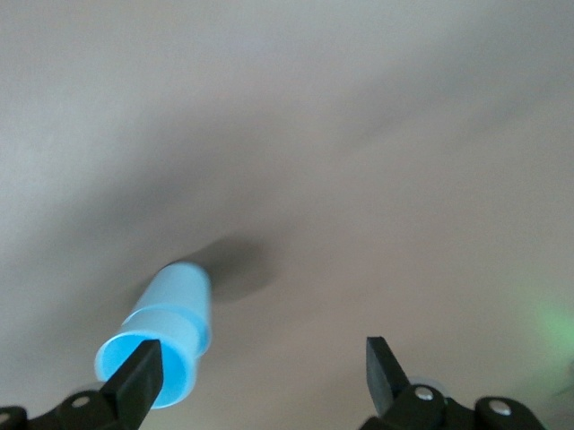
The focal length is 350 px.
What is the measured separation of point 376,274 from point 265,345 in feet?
0.54

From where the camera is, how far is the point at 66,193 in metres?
0.33

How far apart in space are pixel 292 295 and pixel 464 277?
205 millimetres

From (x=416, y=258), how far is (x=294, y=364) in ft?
0.69

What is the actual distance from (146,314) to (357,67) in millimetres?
264

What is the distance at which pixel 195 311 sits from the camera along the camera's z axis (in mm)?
279

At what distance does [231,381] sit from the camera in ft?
1.50

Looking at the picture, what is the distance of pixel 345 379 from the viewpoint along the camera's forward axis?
0.47 m

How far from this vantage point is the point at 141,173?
0.33 m

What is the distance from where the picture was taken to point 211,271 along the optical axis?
37.9 cm

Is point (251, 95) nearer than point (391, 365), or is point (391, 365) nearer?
point (391, 365)

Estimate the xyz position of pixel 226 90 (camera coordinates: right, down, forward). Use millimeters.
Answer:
(-54, -109, 299)

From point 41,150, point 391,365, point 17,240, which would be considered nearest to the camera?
point 391,365

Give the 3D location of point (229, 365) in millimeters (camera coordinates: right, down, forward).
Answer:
(-77, 191, 444)

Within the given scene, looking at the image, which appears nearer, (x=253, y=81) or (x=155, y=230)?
(x=253, y=81)

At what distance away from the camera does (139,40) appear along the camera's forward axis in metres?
0.28

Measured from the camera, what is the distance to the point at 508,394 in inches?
20.12

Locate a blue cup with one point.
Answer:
(166,337)
